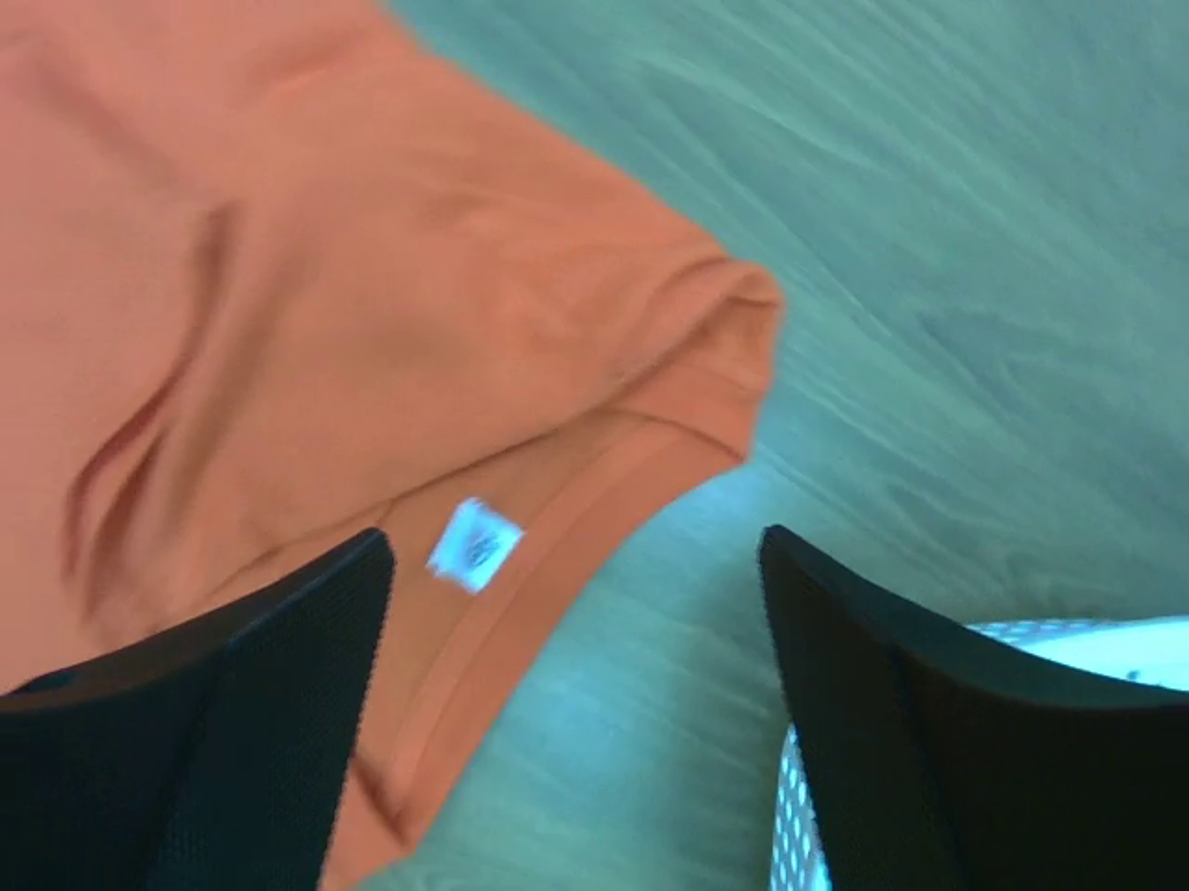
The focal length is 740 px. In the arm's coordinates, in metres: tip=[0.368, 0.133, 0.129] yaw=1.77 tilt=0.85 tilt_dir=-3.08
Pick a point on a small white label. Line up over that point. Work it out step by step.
Small white label: at (476, 542)
Going straight down, the gripper lands at: (538, 495)
Error right in the image ≈ -0.022 m
Error up in the image ≈ -0.016 m
Image right, in the arm's axes = (cos(yaw), sin(yaw)) = (cos(1.77), sin(1.77)) = (-0.198, 0.980)
Image up, in the arm's axes = (-sin(yaw), cos(yaw)) = (-0.980, -0.198)
Move = error right · image right + error up · image up = -0.022 · (-0.198, 0.980) + (-0.016) · (-0.980, -0.198) = (0.020, -0.018) m
New position = tip + move = (0.368, 0.133) + (0.020, -0.018) = (0.388, 0.115) m
Length of the move = √(0.020² + (-0.018)²) = 0.027 m
Lined up before the move (within 0.02 m)? 0.027 ≥ 0.02, so no
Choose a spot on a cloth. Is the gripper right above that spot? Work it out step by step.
Cloth: at (324, 296)
Going straight down, the gripper lands at: (538, 495)
Error right in the image ≈ -0.068 m
Error up in the image ≈ 0.067 m
Image right, in the arm's axes = (cos(yaw), sin(yaw)) = (cos(1.77), sin(1.77)) = (-0.198, 0.980)
Image up, in the arm's axes = (-sin(yaw), cos(yaw)) = (-0.980, -0.198)
Move = error right · image right + error up · image up = -0.068 · (-0.198, 0.980) + 0.067 · (-0.980, -0.198) = (-0.052, -0.080) m
New position = tip + move = (0.368, 0.133) + (-0.052, -0.080) = (0.316, 0.053) m
Length of the move = √((-0.052)² + (-0.080)²) = 0.095 m
Lined up (within 0.02 m)? 0.095 ≥ 0.02, so no
